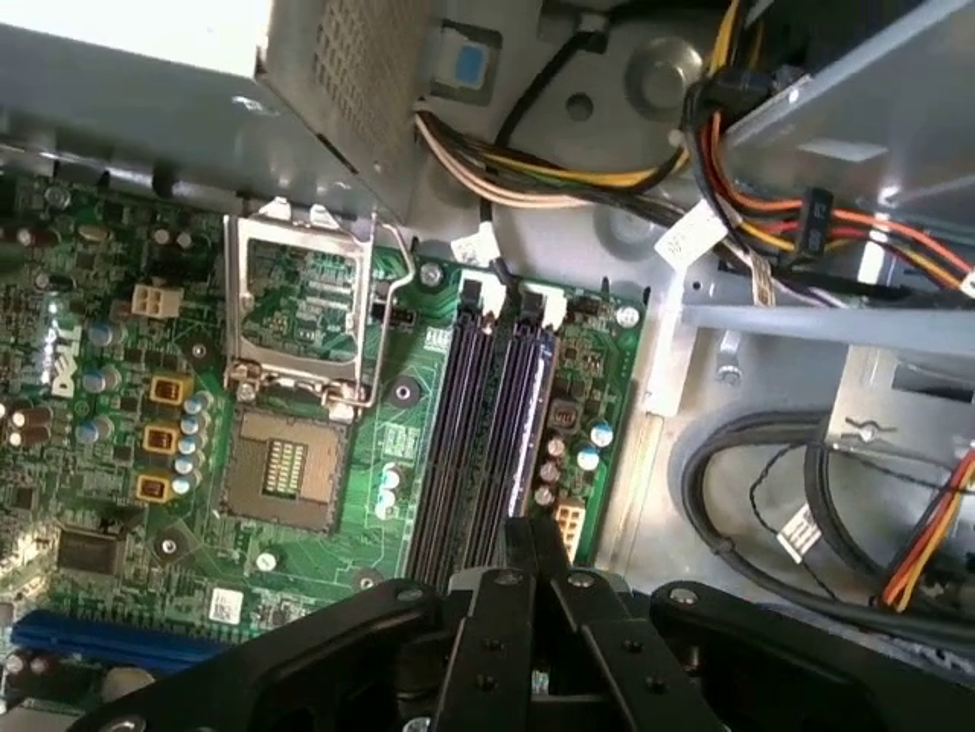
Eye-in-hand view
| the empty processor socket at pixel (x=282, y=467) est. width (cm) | 4.2 |
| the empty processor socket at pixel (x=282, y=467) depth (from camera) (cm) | 22.2 |
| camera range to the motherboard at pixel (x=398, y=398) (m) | 0.220 |
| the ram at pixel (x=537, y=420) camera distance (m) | 0.212 |
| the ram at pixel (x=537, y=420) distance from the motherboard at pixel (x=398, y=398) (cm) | 5.1 |
